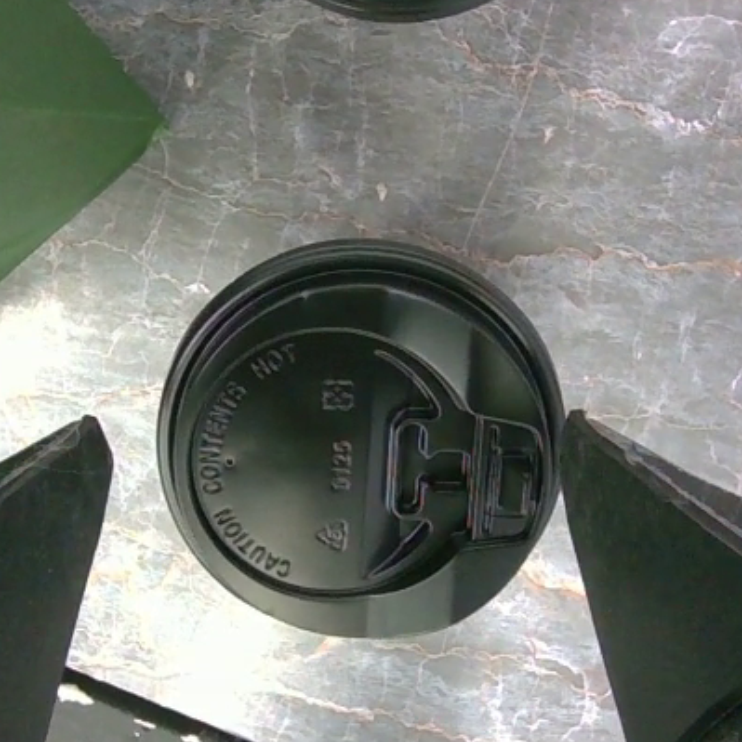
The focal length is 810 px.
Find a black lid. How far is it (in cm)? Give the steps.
Position in the image: (363, 410)
Opposite edges: (342, 635), (376, 242)
Size in pixels = √((376 - 342)² + (635 - 242)²) = 394 px
True size ≈ 8.5 cm
Depth = focal length · true size / size in pixels = 810 · 8.5 / 394 = 17.5 cm
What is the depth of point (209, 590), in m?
0.306
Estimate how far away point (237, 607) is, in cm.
30.7
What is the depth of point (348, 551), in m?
0.171
